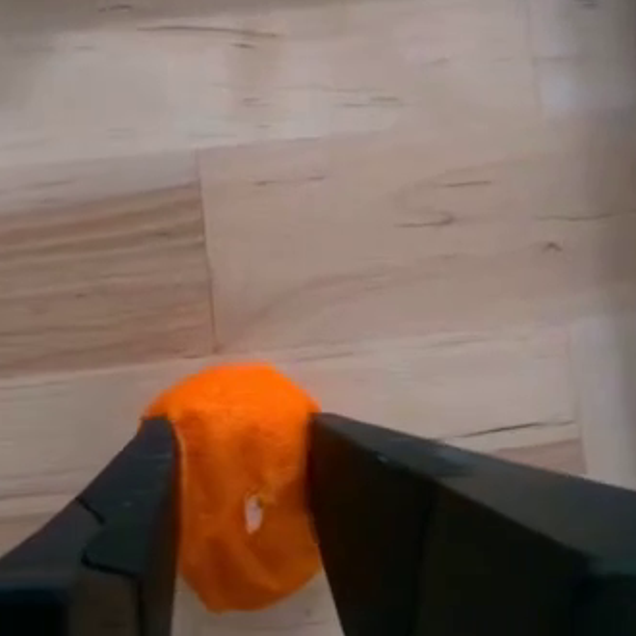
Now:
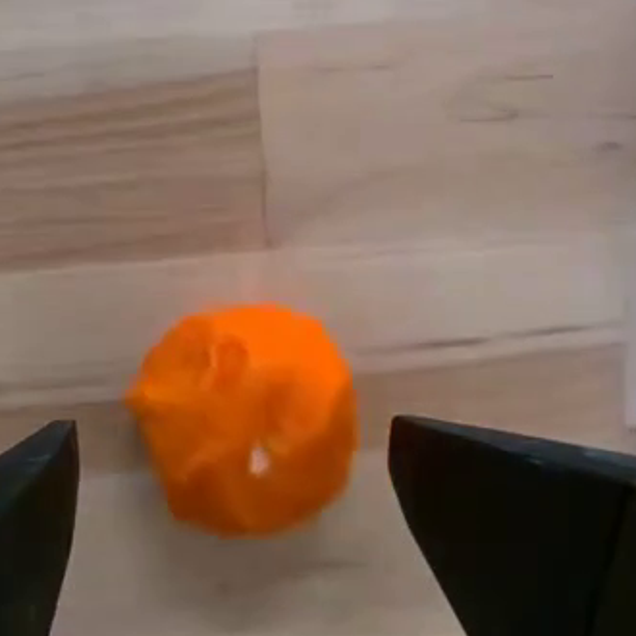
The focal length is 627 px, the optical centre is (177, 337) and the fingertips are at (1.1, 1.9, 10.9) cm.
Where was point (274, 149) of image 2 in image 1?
[219, 257]
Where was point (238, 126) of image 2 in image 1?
[184, 237]
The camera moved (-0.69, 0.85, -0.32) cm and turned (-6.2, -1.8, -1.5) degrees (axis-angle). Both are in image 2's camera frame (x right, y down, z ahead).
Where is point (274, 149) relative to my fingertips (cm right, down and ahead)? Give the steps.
Same point in image 1: (219, 257)
Lens distortion: small
Without the rotation = (219, 257) rotated by (6.2, 1.8, 1.5) degrees = (243, 188)
Parallax in y = 188 − 149 = 39 px
Pixels from centre = 188 − 337 = -149 px
Depth = (focal length × move down − pixels from centre × move ahead) ÷ parallax = (627 × 0.85 − (-149) × (-0.32)) ÷ 39 = (532.95 − 47.68) ÷ 39 = 485.27 ÷ 39 = 12.4 cm
Right of the camera = (x − centre x) × depth ÷ focal length = (274 − 177) × 12.4 ÷ 627 = 1.9 cm
Down from the camera = (y − centre y) × depth ÷ focal length = (149 − 337) × 12.4 ÷ 627 = -3.7 cm
From the fingertips = (right, down, depth) − fingertips = (1.9, -3.7, 12.4) − (1.1, 1.9, 10.9) = (0.8, -5.6, 1.5) cm
Would closing now pinch that exact spot? no
